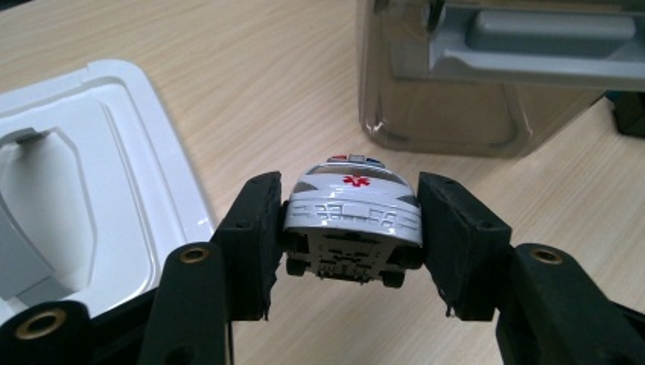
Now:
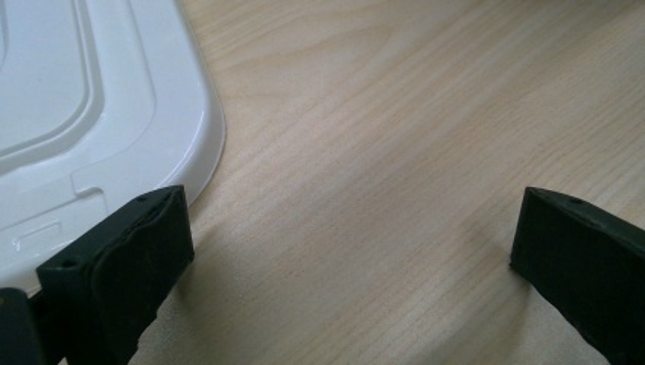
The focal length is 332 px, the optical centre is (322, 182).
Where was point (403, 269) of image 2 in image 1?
out of view
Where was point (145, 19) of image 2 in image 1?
[181, 203]
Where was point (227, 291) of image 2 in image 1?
out of view
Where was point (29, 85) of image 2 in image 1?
[113, 259]
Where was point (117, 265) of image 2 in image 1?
on the gripper
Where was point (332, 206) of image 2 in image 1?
[305, 330]
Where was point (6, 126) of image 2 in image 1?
[103, 291]
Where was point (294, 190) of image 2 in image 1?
[282, 320]
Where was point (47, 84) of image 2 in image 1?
[124, 257]
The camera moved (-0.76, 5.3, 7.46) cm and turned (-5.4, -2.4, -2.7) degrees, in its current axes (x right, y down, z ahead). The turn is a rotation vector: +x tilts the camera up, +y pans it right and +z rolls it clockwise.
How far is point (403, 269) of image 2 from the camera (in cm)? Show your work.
Same point in image 1: out of view, so can't triangulate
Estimated depth ≈ 9.6 cm
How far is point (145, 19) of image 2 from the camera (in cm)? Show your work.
Same point in image 1: (181, 203)
Lens distortion: small
Corrected for the turn = (181, 203) rotated by (5.4, 2.4, 2.7) degrees = (197, 165)
Parallax in y = 165 - 19 = 146 px
Pixels from centre = 165 - 182 = -17 px
Depth = (focal length × move down - pixels from centre × move ahead) / parallax = (332 × 5.3 - (-17) × 7.46) / 146 = (1759.6 - (-126.82)) / 146 = 1886.42 / 146 = 12.9 cm
